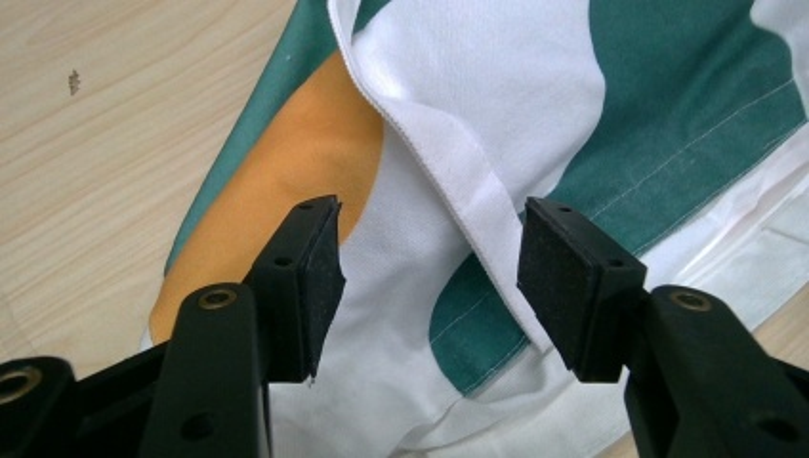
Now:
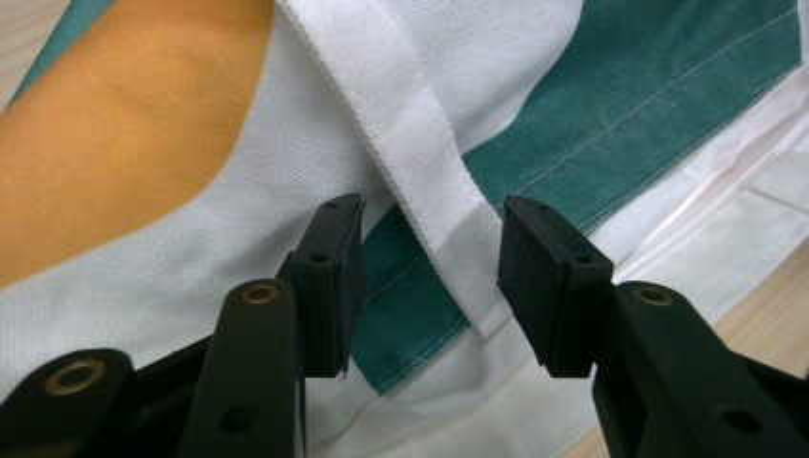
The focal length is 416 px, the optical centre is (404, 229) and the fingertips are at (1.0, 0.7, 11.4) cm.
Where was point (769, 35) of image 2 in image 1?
[773, 101]
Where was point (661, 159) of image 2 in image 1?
[683, 208]
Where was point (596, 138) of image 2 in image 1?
[625, 194]
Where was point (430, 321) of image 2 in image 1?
[499, 340]
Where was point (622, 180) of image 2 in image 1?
[649, 227]
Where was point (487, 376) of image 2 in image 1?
[545, 383]
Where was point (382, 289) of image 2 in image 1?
[461, 317]
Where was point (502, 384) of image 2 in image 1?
[560, 389]
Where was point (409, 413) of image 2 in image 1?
[487, 409]
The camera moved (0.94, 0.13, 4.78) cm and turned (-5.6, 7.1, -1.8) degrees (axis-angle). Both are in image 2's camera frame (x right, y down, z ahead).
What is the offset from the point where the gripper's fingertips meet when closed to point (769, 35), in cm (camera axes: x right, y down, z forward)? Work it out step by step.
Same point in image 1: (773, 101)
Lens distortion: small
Without the rotation = (773, 101) rotated by (5.6, -7.1, 1.8) degrees = (703, 80)
Shift in x = 703 − 769 = -66 px
Pixels from centre = 703 − 404 = 299 px
Depth = (focal length × move right − pixels from centre × move ahead) ÷ shift = (416 × 0.94 − 299 × 4.78) ÷ (-66) = (391.04 − 1429.22) ÷ (-66) = -1038.18 ÷ (-66) = 15.7 cm
Right of the camera = (x − centre x) × depth ÷ focal length = (769 − 404) × 15.7 ÷ 416 = 13.8 cm
Down from the camera = (y − centre y) × depth ÷ focal length = (35 − 229) × 15.7 ÷ 416 = -7.3 cm
From the fingertips = (right, down, depth) − fingertips = (13.8, -7.3, 15.7) − (1.0, 0.7, 11.4) = (12.8, -8.0, 4.3) cm
Between the fingers? no
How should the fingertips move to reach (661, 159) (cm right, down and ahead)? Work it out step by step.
Same point in image 1: (683, 208)
Lens distortion: small
Without the rotation = (683, 208) rotated by (5.6, -7.1, 1.8) degrees = (617, 177)
Shift in x = 617 − 661 = -44 px
Pixels from centre = 617 − 404 = 213 px
Depth = (focal length × move right − pixels from centre × move ahead) ÷ shift = (416 × 0.94 − 213 × 4.78) ÷ (-44) = (391.04 − 1018.14) ÷ (-44) = -627.1 ÷ (-44) = 14.3 cm
Right of the camera = (x − centre x) × depth ÷ focal length = (661 − 404) × 14.3 ÷ 416 = 8.8 cm
Down from the camera = (y − centre y) × depth ÷ focal length = (159 − 229) × 14.3 ÷ 416 = -2.4 cm
From the fingertips = (right, down, depth) − fingertips = (8.8, -2.4, 14.3) − (1.0, 0.7, 11.4) = (7.8, -3.1, 2.9) cm
Between the fingers? no
